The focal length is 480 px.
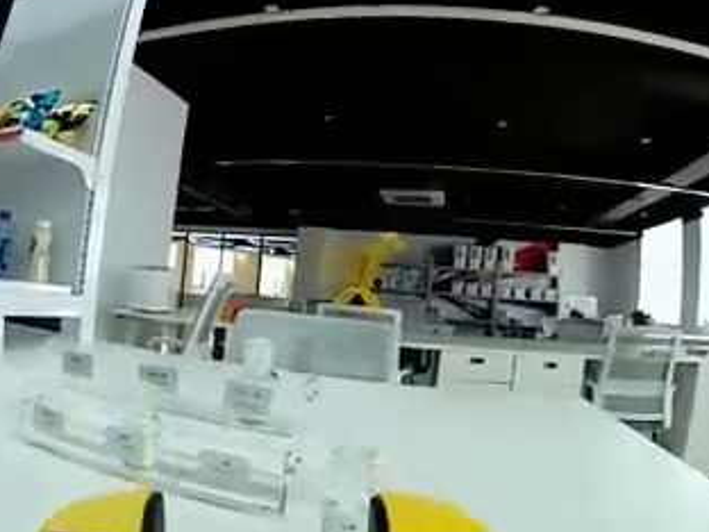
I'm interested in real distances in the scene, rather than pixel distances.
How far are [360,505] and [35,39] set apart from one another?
1.802 m

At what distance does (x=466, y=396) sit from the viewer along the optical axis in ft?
3.650

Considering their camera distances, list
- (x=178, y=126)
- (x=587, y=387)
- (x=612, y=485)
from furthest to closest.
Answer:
(x=178, y=126) → (x=587, y=387) → (x=612, y=485)

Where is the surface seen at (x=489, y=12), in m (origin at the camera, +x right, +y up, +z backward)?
(0.884, 1.524, -2.577)

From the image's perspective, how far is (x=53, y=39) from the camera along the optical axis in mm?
1284

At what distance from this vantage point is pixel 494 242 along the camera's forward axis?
6.185 meters

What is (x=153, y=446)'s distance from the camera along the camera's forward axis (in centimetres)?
43.1

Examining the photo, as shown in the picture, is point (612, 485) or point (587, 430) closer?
point (612, 485)

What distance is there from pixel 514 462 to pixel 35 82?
5.629 feet

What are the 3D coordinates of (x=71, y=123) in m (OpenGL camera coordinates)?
(-0.786, 0.411, -1.148)

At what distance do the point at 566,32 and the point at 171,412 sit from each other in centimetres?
329.6

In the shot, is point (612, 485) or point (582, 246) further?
point (582, 246)

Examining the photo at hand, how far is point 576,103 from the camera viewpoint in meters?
3.596

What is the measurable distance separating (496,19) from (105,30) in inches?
90.47

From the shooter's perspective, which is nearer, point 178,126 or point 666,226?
point 178,126

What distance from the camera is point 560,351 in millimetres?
2511

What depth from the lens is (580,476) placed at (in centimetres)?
54.2

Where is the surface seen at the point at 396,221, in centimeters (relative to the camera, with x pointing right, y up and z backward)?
(55.1, 57.0, -621.3)

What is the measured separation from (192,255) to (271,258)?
3.101 feet

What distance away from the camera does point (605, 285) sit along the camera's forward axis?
18.602ft

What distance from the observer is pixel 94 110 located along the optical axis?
1.205 m

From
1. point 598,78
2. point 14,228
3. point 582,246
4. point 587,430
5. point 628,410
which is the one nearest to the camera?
point 587,430

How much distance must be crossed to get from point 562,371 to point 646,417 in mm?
583
